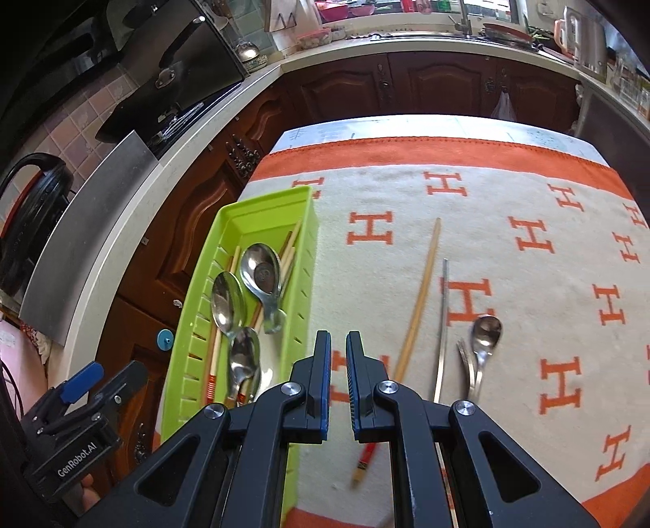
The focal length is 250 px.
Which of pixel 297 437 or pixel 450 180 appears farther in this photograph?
pixel 450 180

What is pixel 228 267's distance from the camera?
0.878 ft

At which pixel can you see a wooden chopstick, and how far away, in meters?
(420, 296), 0.201 meters

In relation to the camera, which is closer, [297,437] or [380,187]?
[297,437]

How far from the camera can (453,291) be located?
0.195m

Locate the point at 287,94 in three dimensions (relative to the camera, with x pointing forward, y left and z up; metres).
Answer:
(0.681, 0.170, 0.644)

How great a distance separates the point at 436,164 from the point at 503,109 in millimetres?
678

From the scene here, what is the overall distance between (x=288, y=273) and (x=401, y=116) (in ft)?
1.172

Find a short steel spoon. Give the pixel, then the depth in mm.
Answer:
(261, 271), 234 mm

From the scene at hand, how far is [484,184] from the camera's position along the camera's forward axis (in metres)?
0.244

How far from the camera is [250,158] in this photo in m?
0.544

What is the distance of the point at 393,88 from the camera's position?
631 millimetres

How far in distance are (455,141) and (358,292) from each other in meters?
0.274

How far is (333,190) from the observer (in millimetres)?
296

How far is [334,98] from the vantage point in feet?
2.299

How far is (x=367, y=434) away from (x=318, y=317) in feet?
0.498

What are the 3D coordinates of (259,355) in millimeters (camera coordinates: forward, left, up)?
(194, 64, -63)

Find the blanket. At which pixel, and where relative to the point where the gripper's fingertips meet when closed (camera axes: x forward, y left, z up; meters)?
(406, 195), offset (0.133, -0.078, 0.131)

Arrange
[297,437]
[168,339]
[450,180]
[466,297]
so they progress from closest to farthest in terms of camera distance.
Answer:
[297,437], [466,297], [450,180], [168,339]

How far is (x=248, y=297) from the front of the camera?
239 mm

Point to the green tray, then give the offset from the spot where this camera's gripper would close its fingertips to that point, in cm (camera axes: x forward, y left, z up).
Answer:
(195, 332), offset (7.9, 13.7, -1.5)
